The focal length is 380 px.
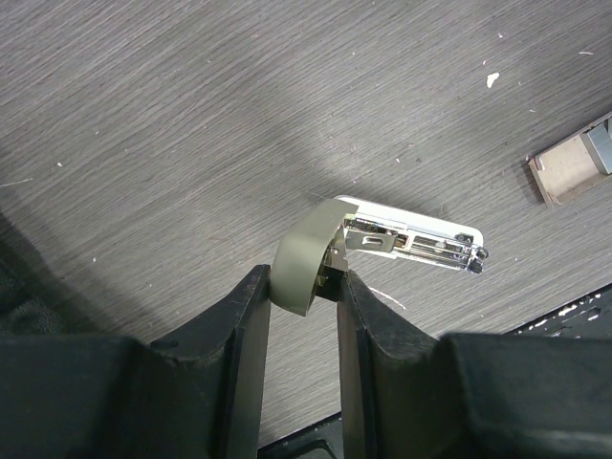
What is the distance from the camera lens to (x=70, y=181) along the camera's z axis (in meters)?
0.27

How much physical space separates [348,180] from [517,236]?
13.9cm

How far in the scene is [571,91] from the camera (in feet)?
0.85

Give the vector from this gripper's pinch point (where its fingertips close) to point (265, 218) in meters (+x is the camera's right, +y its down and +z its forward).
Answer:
(-0.028, -0.026, 0.128)

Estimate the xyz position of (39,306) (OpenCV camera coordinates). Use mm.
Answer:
(-181, 51, 252)

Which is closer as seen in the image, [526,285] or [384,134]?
[384,134]

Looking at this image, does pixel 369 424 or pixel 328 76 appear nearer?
pixel 369 424

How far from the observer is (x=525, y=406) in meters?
0.03

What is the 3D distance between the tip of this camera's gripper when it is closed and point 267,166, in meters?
0.14

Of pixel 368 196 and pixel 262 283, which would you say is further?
pixel 368 196

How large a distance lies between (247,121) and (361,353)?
21.8 cm

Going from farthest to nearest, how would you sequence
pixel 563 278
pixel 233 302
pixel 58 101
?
1. pixel 563 278
2. pixel 58 101
3. pixel 233 302

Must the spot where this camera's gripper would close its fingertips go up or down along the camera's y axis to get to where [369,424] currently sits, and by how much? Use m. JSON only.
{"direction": "down", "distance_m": 0.018}

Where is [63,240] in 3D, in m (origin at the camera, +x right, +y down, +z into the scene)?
(-0.181, 0.007, 0.278)

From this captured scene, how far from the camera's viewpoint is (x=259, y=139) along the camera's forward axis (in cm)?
26.3

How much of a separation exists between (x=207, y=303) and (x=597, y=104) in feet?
1.05

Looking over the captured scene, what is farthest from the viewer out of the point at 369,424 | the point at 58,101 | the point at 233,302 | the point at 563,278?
the point at 563,278

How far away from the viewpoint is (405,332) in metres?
0.08

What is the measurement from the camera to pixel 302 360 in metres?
0.31

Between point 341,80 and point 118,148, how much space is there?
0.16m

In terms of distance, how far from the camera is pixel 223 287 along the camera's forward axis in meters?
0.29

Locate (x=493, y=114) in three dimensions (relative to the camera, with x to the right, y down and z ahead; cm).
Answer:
(13.2, -8.2, 26.2)

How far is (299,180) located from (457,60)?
13.4 centimetres

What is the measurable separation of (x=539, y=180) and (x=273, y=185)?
18.9 centimetres

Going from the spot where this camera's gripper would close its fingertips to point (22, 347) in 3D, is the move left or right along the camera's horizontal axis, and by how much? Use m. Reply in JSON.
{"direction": "left", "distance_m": 0.024}

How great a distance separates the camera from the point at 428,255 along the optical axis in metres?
0.22

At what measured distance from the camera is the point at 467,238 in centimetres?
22.6
